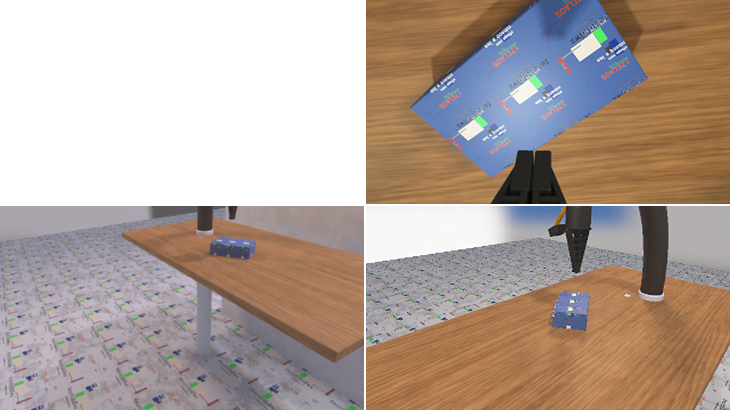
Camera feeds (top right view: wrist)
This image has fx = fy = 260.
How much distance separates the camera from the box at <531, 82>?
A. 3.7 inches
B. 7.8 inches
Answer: B
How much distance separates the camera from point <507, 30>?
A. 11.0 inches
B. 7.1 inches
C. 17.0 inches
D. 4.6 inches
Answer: B
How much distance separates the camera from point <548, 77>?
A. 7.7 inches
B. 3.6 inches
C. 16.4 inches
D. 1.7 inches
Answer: A
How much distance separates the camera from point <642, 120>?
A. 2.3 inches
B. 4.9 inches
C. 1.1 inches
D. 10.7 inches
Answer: D
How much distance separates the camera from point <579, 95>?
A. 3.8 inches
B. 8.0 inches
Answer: B
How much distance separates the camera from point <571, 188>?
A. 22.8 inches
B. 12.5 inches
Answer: B
